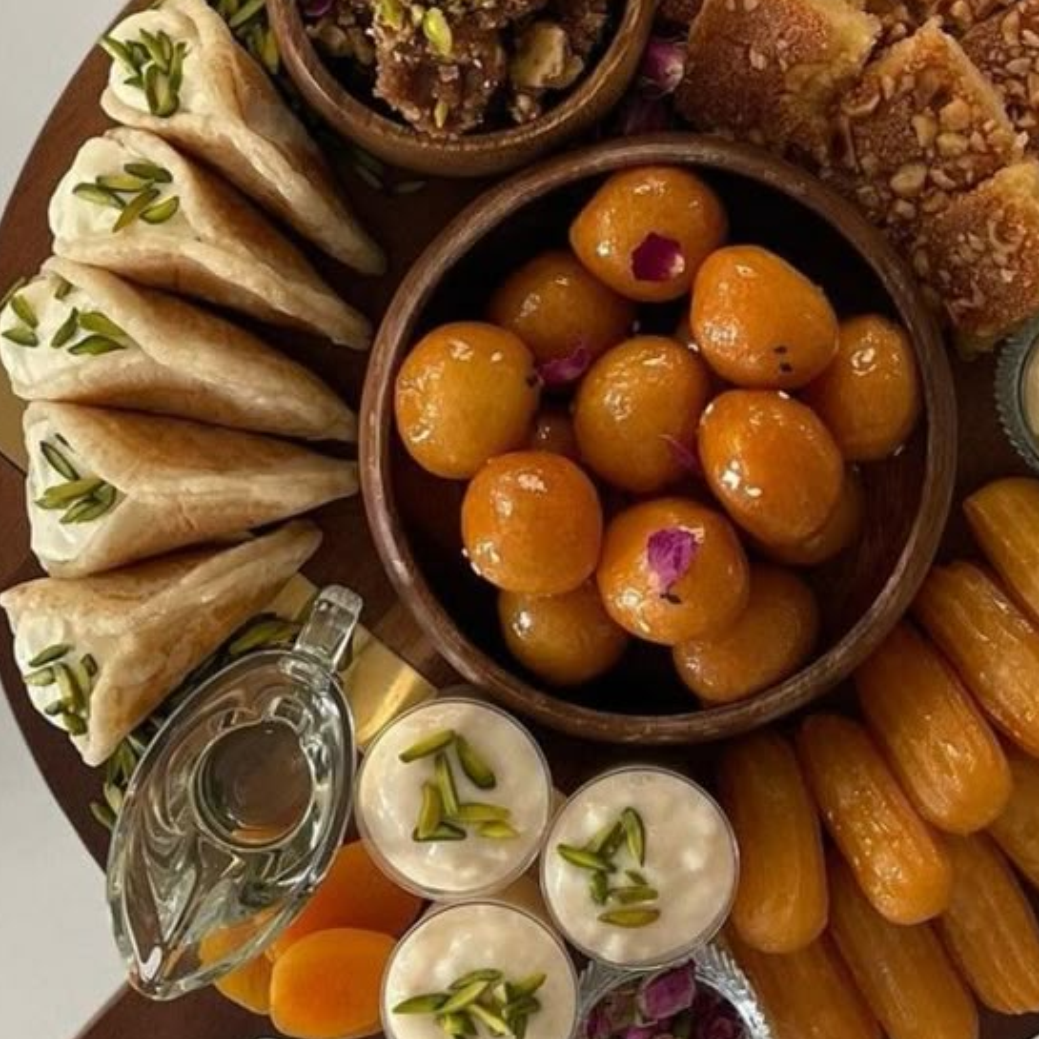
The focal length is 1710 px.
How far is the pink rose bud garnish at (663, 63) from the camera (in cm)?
55.3
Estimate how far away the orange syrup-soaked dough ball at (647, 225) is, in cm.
50.7
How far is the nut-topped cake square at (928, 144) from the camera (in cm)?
55.3
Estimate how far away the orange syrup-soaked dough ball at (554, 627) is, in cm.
52.1
